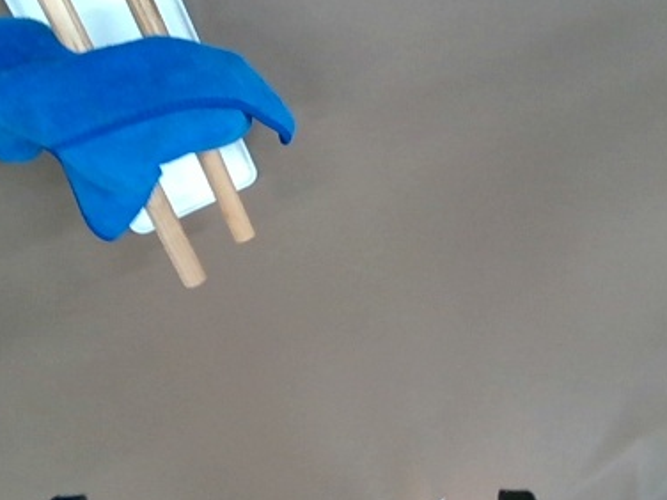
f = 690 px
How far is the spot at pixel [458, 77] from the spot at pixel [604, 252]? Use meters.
roughly 0.252m
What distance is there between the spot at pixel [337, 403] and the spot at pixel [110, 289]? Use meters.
Close to 0.238m.
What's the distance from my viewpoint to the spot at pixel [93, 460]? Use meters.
I'd say 0.590m.
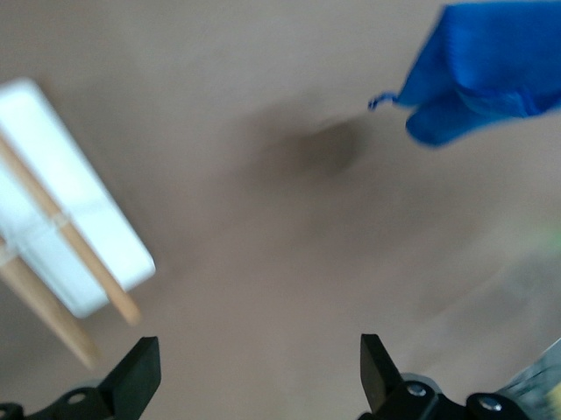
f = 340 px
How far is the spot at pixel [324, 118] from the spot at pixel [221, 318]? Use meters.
roughly 0.322m
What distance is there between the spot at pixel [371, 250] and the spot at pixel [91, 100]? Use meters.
Close to 0.450m.
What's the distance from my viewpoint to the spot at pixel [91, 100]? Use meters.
I'd say 0.370m.
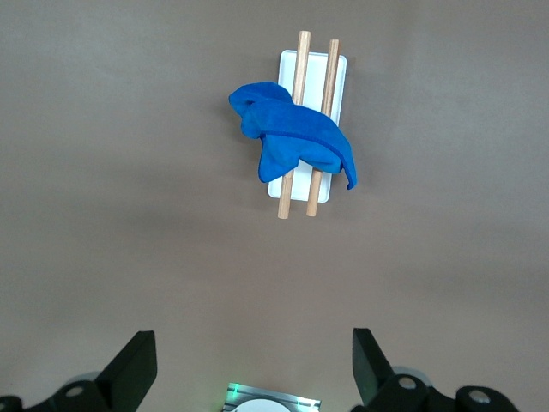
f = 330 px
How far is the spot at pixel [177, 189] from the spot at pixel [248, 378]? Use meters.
roughly 0.409m
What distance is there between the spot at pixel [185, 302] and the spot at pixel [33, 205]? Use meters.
Close to 0.336m.
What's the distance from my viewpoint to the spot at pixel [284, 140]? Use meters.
I'd say 0.406m.
